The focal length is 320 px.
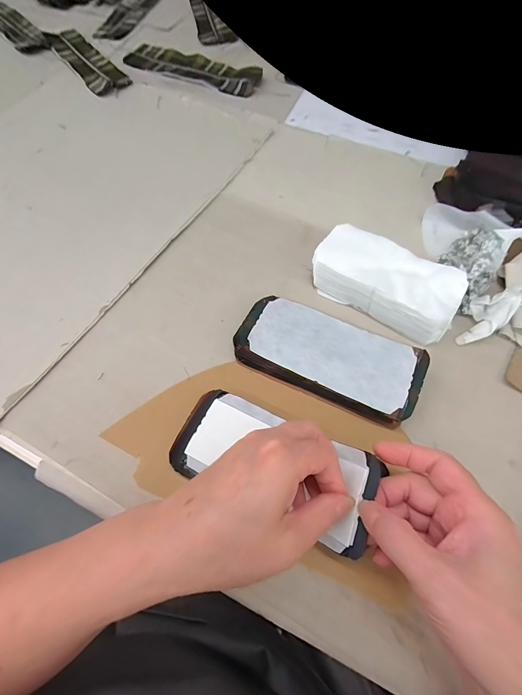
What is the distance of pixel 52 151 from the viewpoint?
0.486m

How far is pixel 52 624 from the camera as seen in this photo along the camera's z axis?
160 mm

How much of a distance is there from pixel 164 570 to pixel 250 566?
0.137 ft

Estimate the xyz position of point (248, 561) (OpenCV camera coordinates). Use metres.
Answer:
(-0.006, 0.107, 0.162)

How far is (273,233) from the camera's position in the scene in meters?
0.400

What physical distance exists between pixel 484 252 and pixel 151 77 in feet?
1.998

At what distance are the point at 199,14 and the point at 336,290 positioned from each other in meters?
0.721

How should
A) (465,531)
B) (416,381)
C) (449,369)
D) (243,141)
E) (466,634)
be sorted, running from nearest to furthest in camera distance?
(466,634) → (465,531) → (416,381) → (449,369) → (243,141)

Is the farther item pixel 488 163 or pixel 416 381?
pixel 488 163

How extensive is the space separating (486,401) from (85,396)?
1.225 feet

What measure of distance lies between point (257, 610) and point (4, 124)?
691 mm

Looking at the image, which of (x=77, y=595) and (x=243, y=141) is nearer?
(x=77, y=595)

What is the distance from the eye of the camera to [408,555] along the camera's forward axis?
176 millimetres

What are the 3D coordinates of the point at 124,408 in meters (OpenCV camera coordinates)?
(-0.125, 0.056, 0.298)

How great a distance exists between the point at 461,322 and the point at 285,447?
0.862 feet

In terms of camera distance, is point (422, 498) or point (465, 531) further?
point (422, 498)

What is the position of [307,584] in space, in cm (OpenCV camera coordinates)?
(3.4, 17.5, 23.8)

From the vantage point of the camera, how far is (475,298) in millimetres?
341

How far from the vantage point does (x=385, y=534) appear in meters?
0.191

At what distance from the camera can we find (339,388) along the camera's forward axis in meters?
0.287

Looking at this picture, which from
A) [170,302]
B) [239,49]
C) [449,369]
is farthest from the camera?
[239,49]

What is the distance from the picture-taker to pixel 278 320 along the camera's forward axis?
0.315 m

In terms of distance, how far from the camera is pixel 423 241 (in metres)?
0.393
